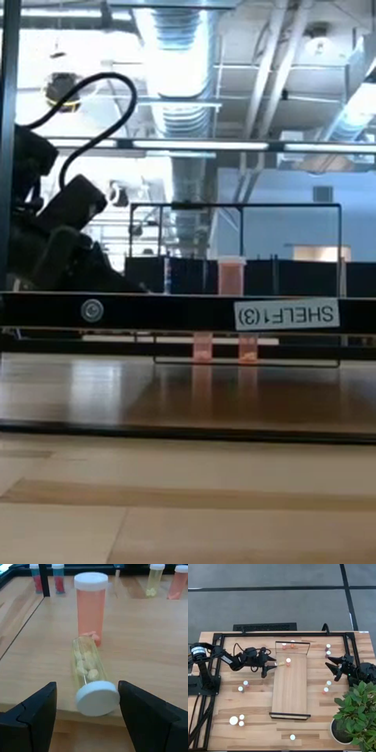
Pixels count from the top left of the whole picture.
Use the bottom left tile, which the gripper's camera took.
shift to point the fingers at the upright orange bottle at 91,604: 6 mm right, 50 mm up.
